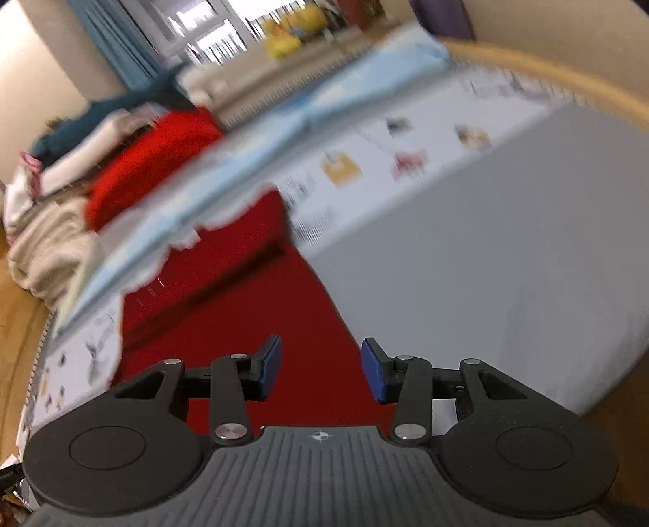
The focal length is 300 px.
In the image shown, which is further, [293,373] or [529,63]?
[529,63]

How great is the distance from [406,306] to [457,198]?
0.19 metres

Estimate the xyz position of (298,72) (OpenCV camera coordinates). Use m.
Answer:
(-0.107, -0.925, 1.182)

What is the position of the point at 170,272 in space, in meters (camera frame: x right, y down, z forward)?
(-0.330, -0.002, 0.609)

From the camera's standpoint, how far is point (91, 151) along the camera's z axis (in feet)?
2.59

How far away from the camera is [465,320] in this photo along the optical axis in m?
0.30

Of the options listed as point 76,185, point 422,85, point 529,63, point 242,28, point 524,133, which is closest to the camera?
point 524,133

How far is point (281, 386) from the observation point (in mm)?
347

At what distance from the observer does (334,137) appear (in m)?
0.69

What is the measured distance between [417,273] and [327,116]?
0.58 meters

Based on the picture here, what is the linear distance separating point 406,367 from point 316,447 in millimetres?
48

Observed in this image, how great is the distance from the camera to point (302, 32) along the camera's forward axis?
1107 mm

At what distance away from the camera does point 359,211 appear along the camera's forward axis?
0.48 m

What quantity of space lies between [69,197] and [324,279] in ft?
3.63

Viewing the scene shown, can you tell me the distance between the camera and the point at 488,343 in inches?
10.70

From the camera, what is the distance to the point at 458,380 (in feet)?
0.27

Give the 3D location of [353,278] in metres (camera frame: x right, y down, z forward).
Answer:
(0.043, 0.007, 0.405)

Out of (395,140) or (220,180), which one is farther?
(220,180)

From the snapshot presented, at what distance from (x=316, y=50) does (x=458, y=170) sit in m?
1.13

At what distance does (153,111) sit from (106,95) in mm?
737

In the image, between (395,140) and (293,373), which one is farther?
(395,140)

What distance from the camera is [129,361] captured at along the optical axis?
508 mm

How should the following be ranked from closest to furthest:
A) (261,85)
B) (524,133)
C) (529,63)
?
1. (524,133)
2. (529,63)
3. (261,85)
